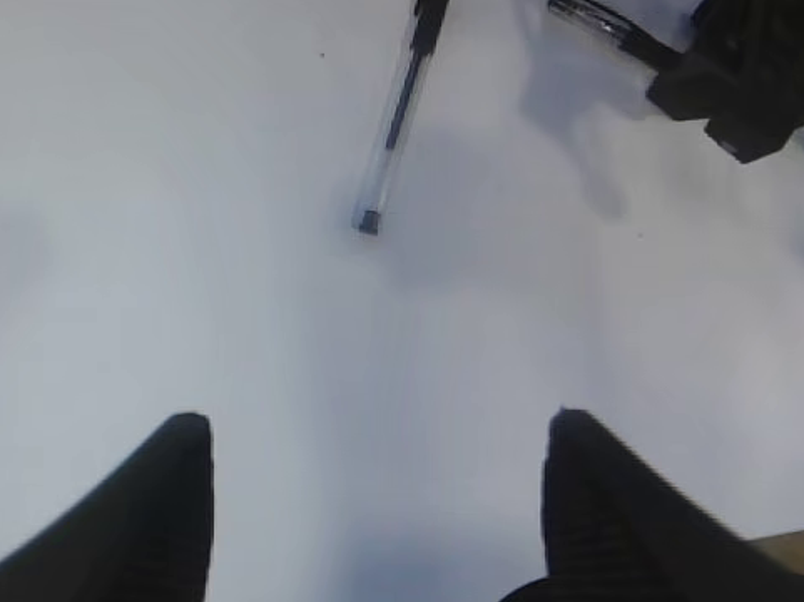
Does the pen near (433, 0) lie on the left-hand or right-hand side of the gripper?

Right, no doubt.

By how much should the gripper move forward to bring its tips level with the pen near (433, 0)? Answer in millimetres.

I'd say 270 mm.

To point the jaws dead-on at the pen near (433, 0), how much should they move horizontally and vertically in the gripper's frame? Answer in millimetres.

Go 25 mm to the right and 47 mm up.

